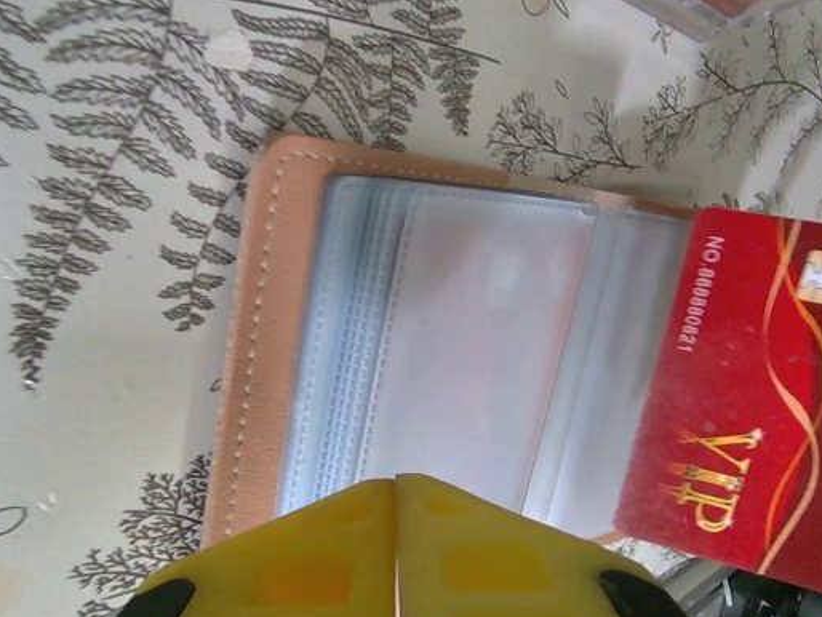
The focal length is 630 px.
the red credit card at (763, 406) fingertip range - 3.5 inches.
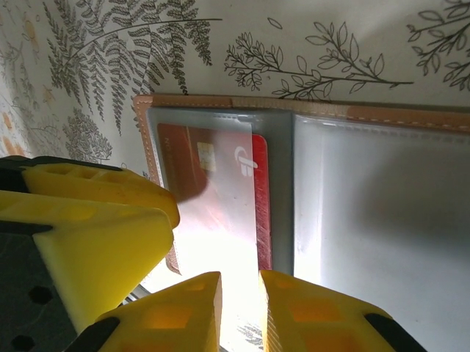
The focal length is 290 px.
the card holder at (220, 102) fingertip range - 2.6 inches.
